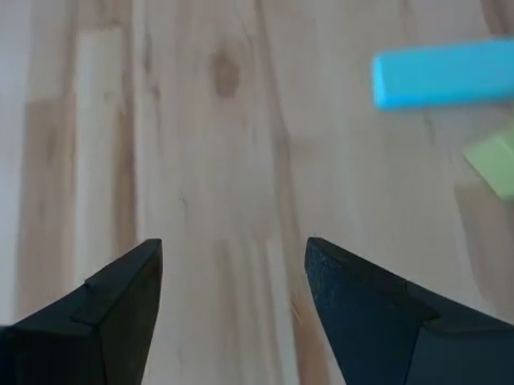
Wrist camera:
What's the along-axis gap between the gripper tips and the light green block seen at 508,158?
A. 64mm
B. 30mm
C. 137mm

A

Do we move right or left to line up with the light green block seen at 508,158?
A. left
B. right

B

